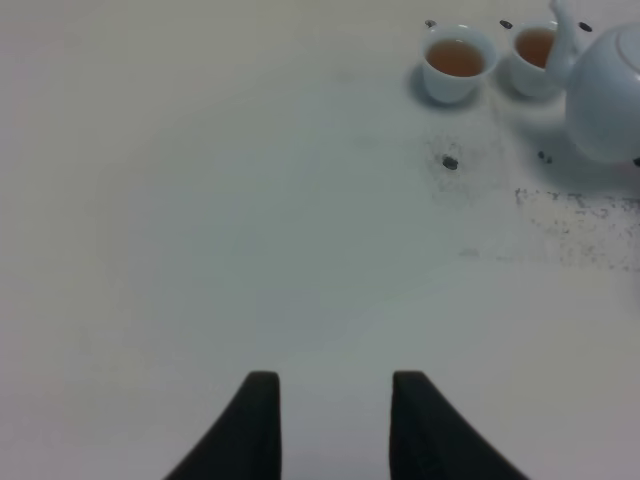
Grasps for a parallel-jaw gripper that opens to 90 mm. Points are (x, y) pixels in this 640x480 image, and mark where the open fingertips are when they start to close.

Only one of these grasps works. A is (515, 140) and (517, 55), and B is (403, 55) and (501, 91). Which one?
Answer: B

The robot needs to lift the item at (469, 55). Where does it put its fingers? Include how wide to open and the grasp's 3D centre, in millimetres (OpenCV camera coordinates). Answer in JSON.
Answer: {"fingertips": [[400, 63], [499, 94]], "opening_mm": 78, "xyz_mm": [94, -125, 462]}

